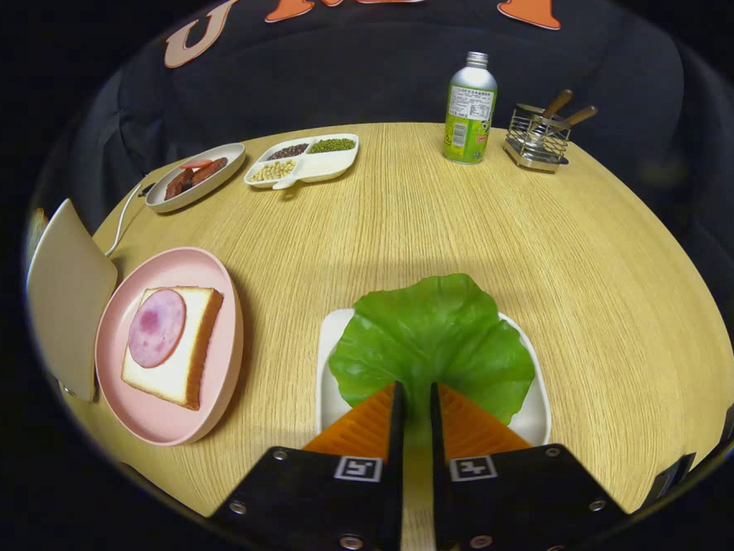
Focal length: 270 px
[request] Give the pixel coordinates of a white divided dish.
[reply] 302,162
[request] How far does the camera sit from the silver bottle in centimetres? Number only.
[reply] 26.1
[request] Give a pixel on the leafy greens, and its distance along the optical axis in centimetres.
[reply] 432,345, 15.1 centimetres
